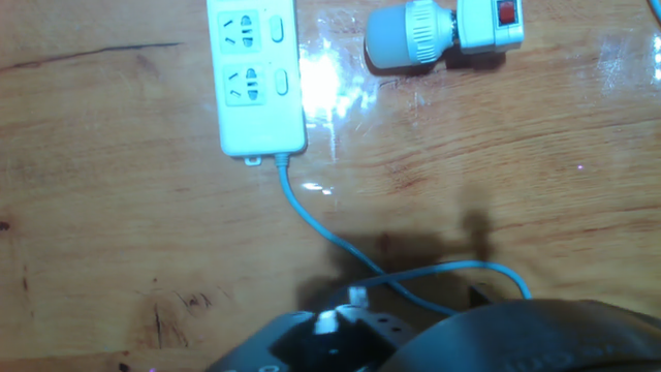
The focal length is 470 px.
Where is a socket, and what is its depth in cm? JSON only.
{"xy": [238, 22], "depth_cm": 38.1}
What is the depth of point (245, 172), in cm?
42.4
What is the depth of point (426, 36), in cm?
36.1
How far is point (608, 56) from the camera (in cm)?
42.1
